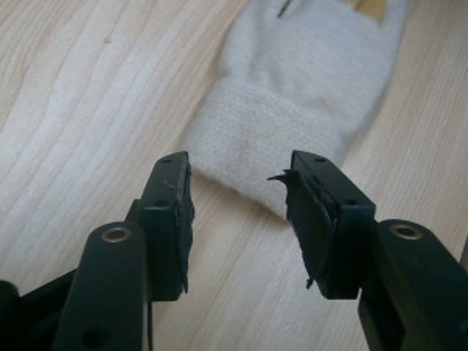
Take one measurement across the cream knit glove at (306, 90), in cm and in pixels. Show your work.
Actual size ≈ 8.5 cm
Edge pixels: (223, 51), (368, 120)
Apparent size = √((368 − 223)² + (120 − 51)²) = 161 px
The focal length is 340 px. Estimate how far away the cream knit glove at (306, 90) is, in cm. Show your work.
Depth = focal length × actual size / apparent size = 340 × 8.5 / 161 = 18.0 cm
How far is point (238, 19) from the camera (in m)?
0.194
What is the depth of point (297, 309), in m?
0.166
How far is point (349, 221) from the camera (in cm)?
7.7
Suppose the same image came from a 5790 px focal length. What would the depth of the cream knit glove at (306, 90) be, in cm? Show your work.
Depth = focal length × actual size / apparent size = 5790 × 8.5 / 161 = 305.7 cm
